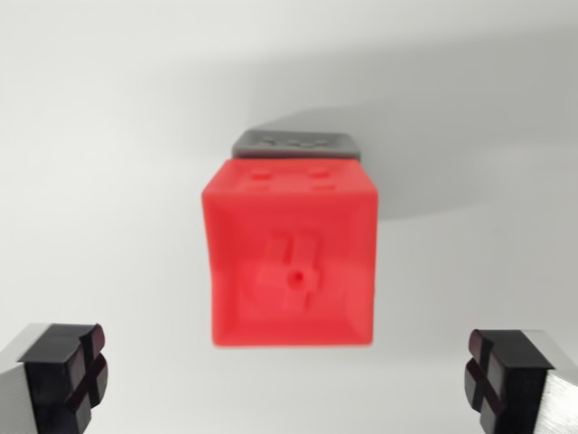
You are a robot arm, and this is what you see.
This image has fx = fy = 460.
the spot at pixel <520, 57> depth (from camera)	23.0 centimeters
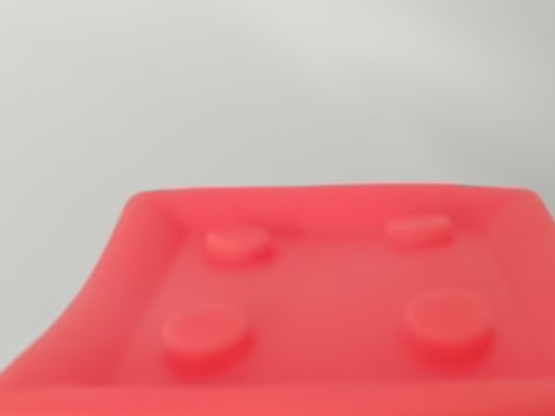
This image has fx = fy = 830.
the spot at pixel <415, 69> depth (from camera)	24.0 centimeters
